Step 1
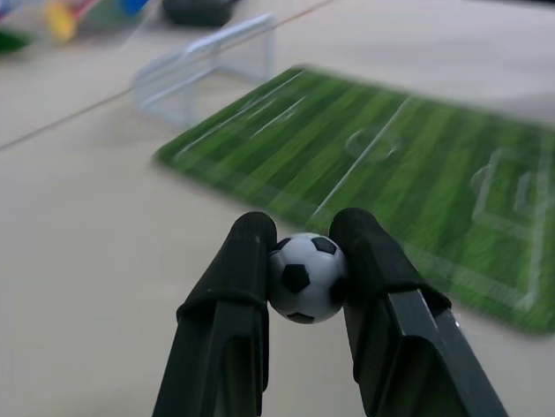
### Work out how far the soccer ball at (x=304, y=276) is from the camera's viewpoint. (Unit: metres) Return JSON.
{"result_m": 0.075}

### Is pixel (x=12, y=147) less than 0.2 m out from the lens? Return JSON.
{"result": false}

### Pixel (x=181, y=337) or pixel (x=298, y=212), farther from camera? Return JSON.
{"result": "pixel (x=298, y=212)"}

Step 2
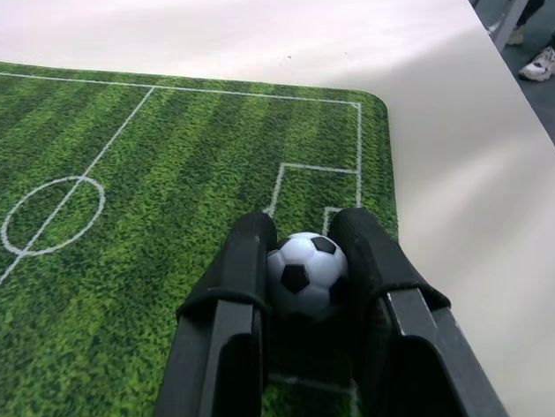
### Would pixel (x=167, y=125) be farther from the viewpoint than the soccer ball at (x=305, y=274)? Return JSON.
{"result": true}

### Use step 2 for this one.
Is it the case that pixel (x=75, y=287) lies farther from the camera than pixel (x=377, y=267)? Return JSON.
{"result": true}

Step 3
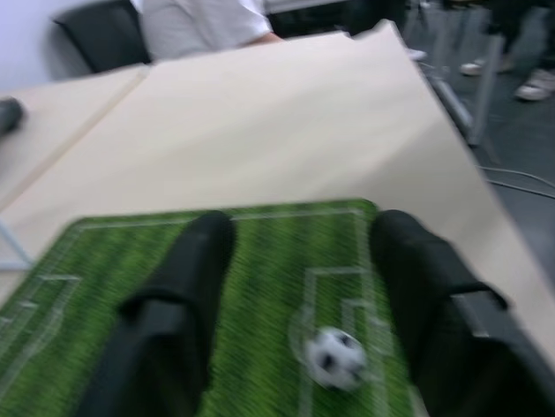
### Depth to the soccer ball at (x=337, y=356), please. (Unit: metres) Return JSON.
{"result_m": 0.137}

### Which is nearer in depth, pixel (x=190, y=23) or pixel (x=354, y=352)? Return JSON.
{"result": "pixel (x=354, y=352)"}

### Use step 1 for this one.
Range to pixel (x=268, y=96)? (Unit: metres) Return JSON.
{"result_m": 0.310}

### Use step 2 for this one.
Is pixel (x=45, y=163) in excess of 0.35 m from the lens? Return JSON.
{"result": false}

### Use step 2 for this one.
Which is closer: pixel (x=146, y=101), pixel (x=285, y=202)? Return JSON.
{"result": "pixel (x=285, y=202)"}

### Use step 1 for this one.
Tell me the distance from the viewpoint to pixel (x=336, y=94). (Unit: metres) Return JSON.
{"result_m": 0.316}

